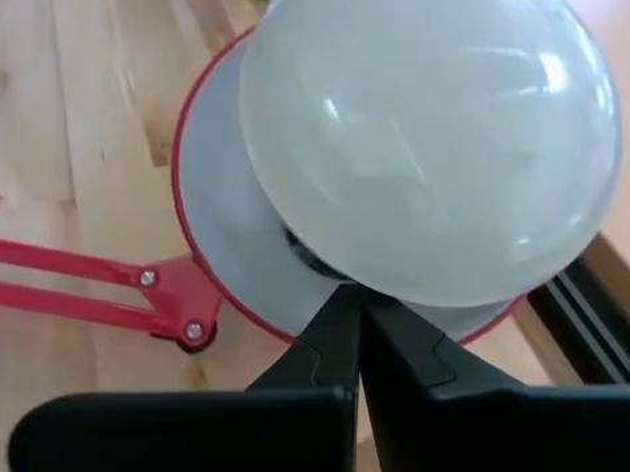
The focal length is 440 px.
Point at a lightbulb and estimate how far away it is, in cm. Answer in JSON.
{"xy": [431, 123], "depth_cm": 9.7}
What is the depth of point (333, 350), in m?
0.071
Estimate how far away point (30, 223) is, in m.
0.240
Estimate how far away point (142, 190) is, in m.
0.268
